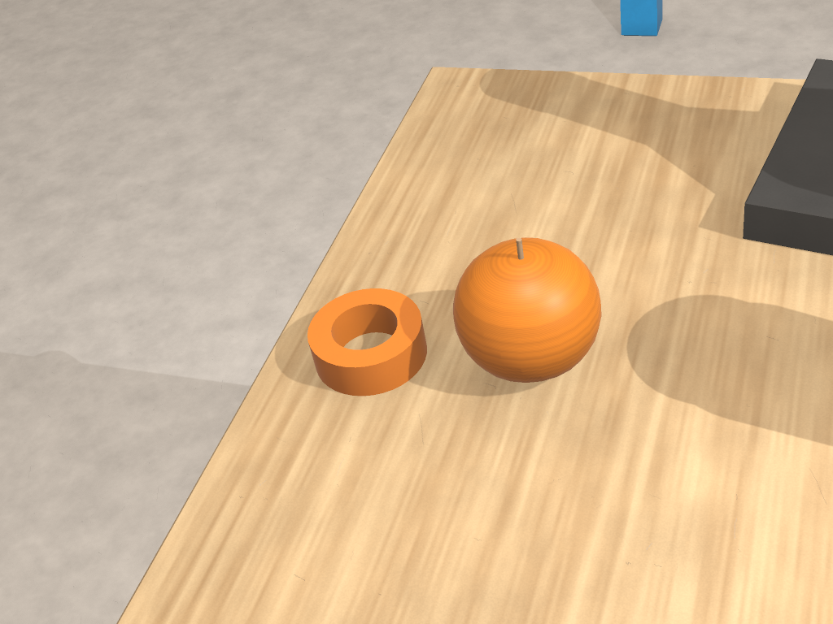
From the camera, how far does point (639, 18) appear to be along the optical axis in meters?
2.372

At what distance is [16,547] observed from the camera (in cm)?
160.9

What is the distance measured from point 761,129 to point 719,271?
0.127 meters

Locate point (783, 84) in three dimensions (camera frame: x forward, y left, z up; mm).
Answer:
(678, -217, 135)

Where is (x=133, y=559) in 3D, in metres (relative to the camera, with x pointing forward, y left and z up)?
(1.562, 0.387, -0.338)

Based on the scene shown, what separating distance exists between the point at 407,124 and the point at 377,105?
1.675 m

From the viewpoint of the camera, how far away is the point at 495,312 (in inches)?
19.29

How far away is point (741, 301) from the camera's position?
0.547 m

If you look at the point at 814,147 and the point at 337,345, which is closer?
the point at 337,345

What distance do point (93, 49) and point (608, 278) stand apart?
240.1cm

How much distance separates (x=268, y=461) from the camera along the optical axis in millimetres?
515

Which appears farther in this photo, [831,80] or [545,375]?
[831,80]

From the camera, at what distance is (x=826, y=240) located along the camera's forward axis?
0.556 metres

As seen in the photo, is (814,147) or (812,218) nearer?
(812,218)

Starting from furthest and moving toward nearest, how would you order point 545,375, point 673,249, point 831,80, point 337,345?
point 831,80, point 673,249, point 337,345, point 545,375

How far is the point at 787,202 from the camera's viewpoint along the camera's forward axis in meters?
0.559

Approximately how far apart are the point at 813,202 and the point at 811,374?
0.097 meters

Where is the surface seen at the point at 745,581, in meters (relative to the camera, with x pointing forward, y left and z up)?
(0.433, -0.124, -0.102)

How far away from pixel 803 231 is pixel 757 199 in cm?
2.7

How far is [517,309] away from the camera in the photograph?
1.596 ft

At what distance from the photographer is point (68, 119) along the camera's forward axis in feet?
8.191

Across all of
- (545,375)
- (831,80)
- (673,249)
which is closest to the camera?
(545,375)

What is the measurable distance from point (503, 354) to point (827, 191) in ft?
0.633
